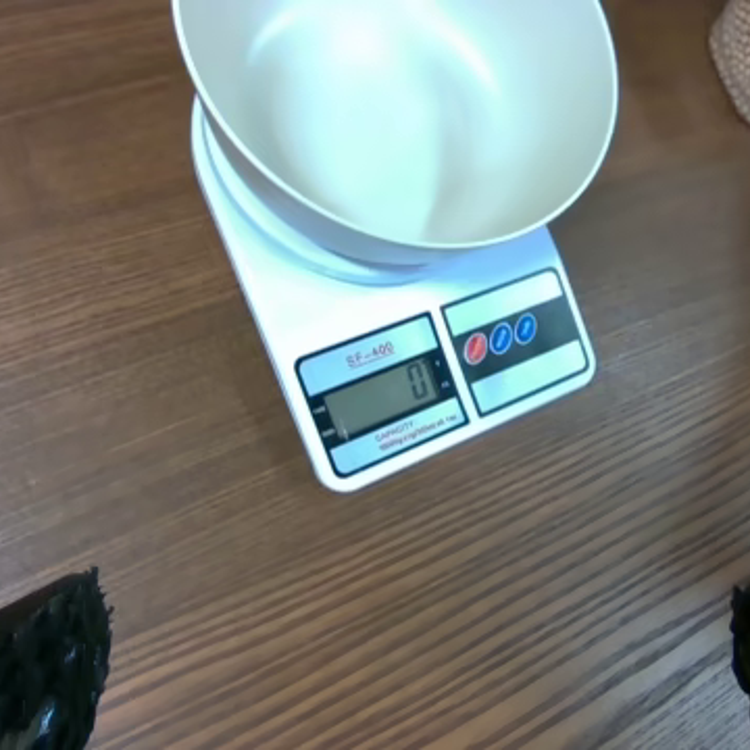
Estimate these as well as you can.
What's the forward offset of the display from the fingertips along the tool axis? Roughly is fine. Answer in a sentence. Projected onto the approach axis, the distance from the fingertips to the display comes to 19 centimeters.
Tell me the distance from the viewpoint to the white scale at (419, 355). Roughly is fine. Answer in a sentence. The distance from the camera to the white scale comes out to 31 centimeters.
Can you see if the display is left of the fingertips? yes
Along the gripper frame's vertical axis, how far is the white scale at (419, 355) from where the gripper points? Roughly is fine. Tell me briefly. It's 5 centimeters down in the gripper's frame.
